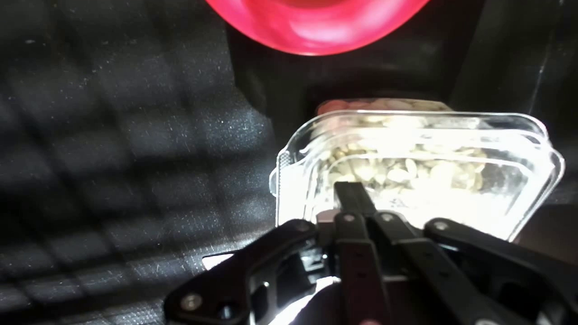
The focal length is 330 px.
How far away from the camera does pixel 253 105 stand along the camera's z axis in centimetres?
21.7

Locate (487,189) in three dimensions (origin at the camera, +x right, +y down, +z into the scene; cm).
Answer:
(11.8, 1.5, 20.0)

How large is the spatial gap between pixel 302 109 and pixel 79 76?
137mm

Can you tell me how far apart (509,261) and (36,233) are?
32.2cm

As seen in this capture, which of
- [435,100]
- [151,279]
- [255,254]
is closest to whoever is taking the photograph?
[255,254]

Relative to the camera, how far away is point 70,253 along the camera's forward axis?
0.938ft

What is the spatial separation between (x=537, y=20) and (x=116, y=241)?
34.3 centimetres

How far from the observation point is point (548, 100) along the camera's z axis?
23.2 centimetres

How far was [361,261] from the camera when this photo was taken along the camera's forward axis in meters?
0.09

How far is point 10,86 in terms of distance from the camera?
0.20 meters

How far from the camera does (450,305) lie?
0.247ft

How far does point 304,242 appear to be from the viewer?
0.11 metres

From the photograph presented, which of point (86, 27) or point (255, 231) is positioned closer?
point (86, 27)

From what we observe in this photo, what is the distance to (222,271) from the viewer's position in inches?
3.79

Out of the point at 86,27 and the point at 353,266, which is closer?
the point at 353,266

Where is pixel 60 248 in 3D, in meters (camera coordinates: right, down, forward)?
(-0.196, 0.071, 0.281)

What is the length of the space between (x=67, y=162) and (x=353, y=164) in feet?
0.65
